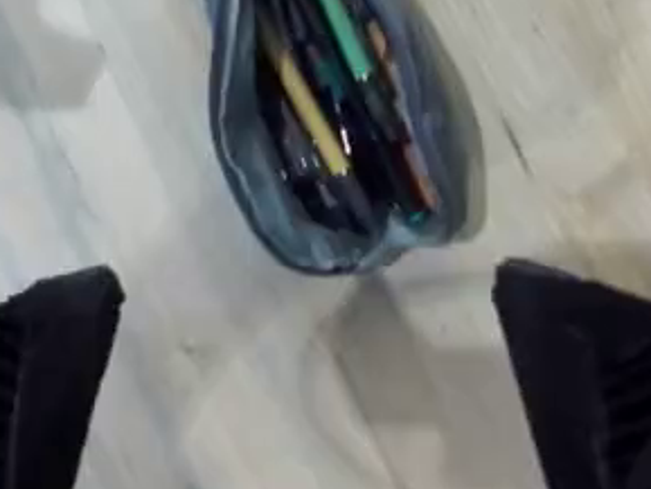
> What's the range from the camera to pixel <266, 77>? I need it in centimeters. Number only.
40.7
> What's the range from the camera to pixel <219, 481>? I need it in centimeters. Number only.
46.2
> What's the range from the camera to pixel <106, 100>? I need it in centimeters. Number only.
46.7
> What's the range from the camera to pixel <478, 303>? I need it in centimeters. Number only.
42.5
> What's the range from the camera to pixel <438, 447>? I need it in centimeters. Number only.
43.3
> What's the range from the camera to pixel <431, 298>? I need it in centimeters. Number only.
43.0
